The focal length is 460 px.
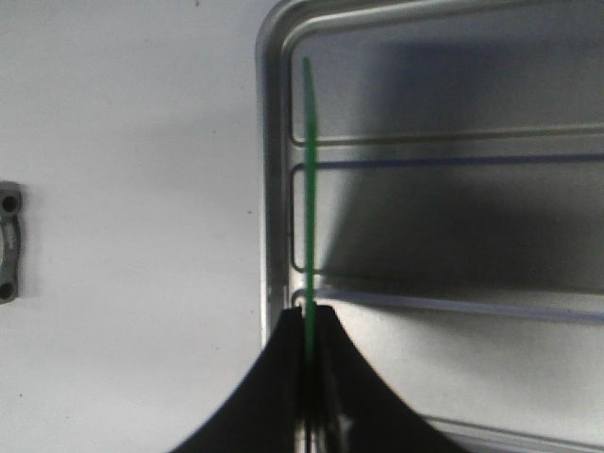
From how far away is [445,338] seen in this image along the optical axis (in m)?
0.15

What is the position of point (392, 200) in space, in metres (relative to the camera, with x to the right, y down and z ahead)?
(0.031, -0.005, 0.153)

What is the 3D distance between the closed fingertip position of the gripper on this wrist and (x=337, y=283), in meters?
0.05

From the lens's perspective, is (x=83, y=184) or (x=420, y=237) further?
(x=83, y=184)

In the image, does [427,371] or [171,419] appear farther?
[171,419]

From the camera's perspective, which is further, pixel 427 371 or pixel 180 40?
pixel 180 40

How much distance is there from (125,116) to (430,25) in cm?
12.5

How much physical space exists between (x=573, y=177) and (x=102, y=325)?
0.19 metres

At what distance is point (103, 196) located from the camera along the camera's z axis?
20.2 cm

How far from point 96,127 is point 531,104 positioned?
0.17 meters

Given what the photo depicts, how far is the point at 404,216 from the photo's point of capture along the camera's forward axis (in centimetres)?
15.2

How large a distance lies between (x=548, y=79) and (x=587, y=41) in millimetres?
14

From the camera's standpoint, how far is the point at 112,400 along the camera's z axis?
0.679ft

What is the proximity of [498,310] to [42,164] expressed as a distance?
199mm

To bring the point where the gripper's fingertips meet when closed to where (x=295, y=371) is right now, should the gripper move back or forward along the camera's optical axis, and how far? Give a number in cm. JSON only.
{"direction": "back", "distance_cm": 3.2}

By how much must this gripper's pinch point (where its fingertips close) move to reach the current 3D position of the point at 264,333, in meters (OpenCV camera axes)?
(-0.016, 0.011, 0.055)

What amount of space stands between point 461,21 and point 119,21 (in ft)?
0.44

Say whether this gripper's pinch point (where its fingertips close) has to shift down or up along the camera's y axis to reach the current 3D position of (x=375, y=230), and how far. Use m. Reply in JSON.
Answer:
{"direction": "up", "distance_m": 0.027}

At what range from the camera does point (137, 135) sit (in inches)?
7.62

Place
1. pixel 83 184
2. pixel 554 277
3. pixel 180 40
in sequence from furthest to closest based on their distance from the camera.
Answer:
pixel 83 184
pixel 180 40
pixel 554 277

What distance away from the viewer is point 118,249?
0.20 m

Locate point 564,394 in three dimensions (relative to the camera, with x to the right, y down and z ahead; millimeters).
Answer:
(78, 53, 138)

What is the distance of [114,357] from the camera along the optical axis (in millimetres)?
205

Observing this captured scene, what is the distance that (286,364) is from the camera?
0.09 meters

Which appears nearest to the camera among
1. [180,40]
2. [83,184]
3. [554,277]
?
[554,277]

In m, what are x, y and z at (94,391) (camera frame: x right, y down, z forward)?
(-0.092, 0.079, 0.211)

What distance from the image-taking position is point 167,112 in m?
0.19
